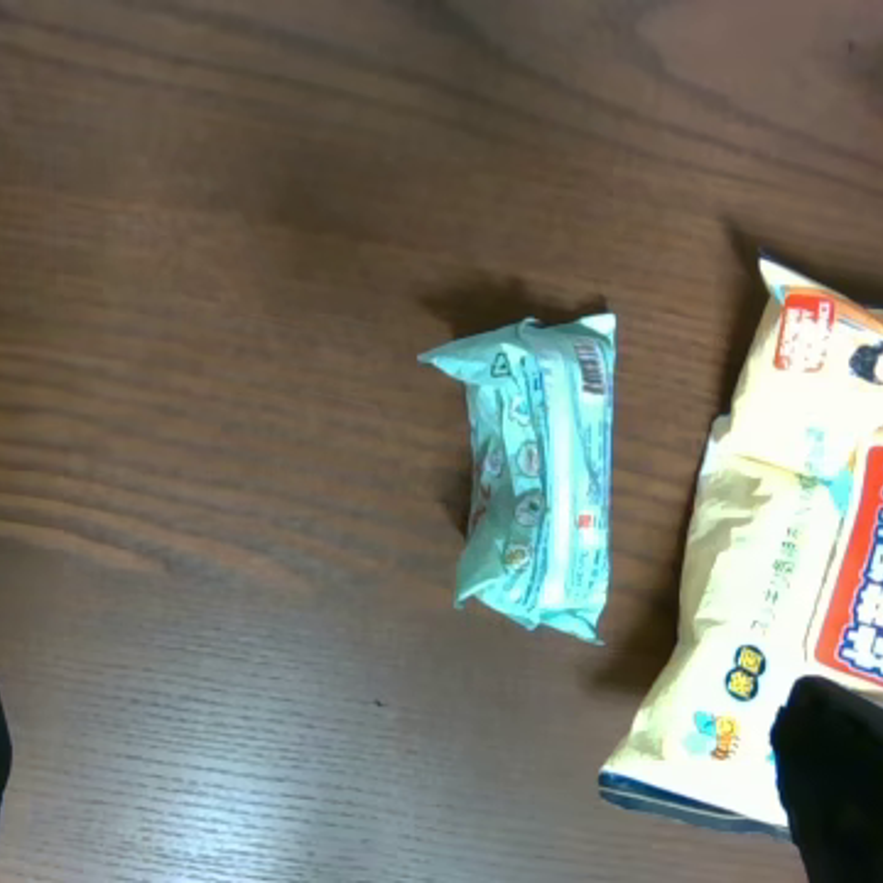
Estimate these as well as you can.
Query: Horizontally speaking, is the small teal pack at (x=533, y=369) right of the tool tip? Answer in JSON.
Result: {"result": true}
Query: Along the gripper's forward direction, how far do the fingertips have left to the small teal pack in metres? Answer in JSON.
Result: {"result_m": 0.193}
